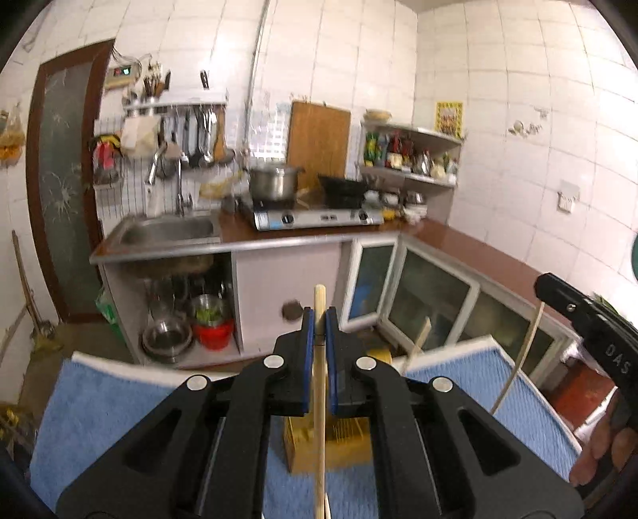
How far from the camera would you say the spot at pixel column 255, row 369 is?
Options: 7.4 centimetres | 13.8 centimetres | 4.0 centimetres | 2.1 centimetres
7.4 centimetres
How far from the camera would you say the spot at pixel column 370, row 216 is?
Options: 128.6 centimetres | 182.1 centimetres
128.6 centimetres
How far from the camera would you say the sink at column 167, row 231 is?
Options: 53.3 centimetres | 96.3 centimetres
96.3 centimetres
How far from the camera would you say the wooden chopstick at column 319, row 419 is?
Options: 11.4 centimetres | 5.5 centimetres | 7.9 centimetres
11.4 centimetres
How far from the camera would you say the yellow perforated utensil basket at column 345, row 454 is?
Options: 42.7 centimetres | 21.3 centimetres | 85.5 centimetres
21.3 centimetres
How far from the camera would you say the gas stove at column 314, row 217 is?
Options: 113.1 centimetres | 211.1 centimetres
113.1 centimetres
